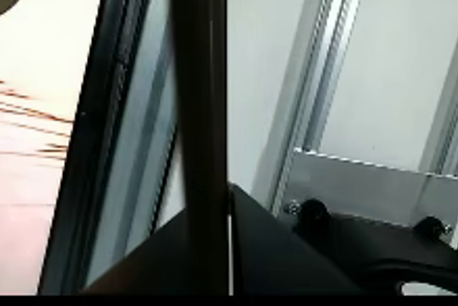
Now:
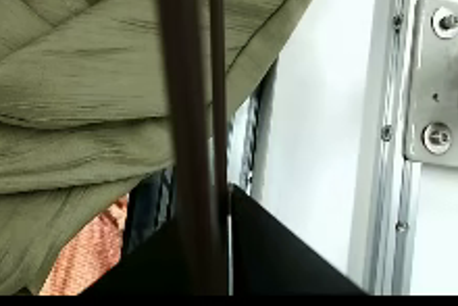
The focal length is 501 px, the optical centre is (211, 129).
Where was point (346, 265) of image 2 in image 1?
[298, 15]
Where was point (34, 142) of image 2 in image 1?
out of view
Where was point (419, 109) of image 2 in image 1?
out of view
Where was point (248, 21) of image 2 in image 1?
out of view
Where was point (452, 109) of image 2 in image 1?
out of view
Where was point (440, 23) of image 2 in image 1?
out of view
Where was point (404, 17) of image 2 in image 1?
out of view
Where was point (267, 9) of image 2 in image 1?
out of view
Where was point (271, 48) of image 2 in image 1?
out of view
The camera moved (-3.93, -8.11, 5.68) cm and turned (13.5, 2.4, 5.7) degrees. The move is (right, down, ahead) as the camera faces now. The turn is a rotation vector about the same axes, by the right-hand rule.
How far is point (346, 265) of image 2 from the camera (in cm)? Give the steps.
In image 1: (298, 15)
Lens distortion: small
Corrected for the turn = (298, 15) rotated by (-13.5, -2.4, -5.7) degrees = (269, 128)
Shift in y = 128 - 265 = -137 px
Pixels from centre = 128 - 129 = -1 px
Depth = (focal length * move down - pixels from centre * move ahead) / shift = (501 * (-8.11) - (-1) * 5.68) / (-137) = (-4063.11 - (-5.68)) / (-137) = -4057.43 / (-137) = 29.6 cm
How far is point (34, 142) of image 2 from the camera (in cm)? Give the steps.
In image 1: out of view, so can't triangulate
Depth by eye ~ 23.7 cm
